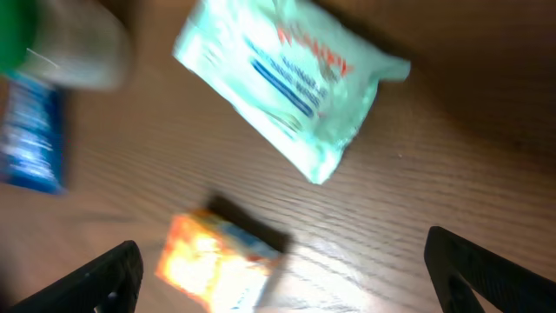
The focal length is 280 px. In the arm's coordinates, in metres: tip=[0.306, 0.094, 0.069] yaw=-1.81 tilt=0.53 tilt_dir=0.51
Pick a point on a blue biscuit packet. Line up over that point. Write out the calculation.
Blue biscuit packet: pixel (31, 129)
Going straight down, the gripper lands at: (325, 207)
Offset right in the picture ~ -0.281 m
Offset up in the picture ~ 0.050 m
Picture right, in the arm's axes = (cos(yaw), sin(yaw)) = (cos(-1.81), sin(-1.81)) = (-0.237, -0.972)
Picture up, in the arm's axes = (-sin(yaw), cos(yaw)) = (0.972, -0.237)
Move = offset right * picture right + offset up * picture up = -0.281 * (-0.237, -0.972) + 0.050 * (0.972, -0.237) = (0.115, 0.261) m
Target = tip + move = (0.306, 0.094) + (0.115, 0.261) = (0.421, 0.355) m
Length of the move = sqrt(0.115**2 + 0.261**2) = 0.285 m
Lined up already (within 0.02 m)? 0.285 >= 0.02, so no
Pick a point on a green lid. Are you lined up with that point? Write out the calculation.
Green lid: pixel (20, 39)
Going straight down, the gripper lands at: (325, 207)
Offset right in the picture ~ -0.174 m
Offset up in the picture ~ 0.101 m
Picture right, in the arm's axes = (cos(yaw), sin(yaw)) = (cos(-1.81), sin(-1.81)) = (-0.237, -0.972)
Picture up, in the arm's axes = (-sin(yaw), cos(yaw)) = (0.972, -0.237)
Move = offset right * picture right + offset up * picture up = -0.174 * (-0.237, -0.972) + 0.101 * (0.972, -0.237) = (0.139, 0.145) m
Target = tip + move = (0.306, 0.094) + (0.139, 0.145) = (0.445, 0.239) m
Length of the move = sqrt(0.139**2 + 0.145**2) = 0.201 m
Lined up (within 0.02 m)? 0.201 >= 0.02, so no
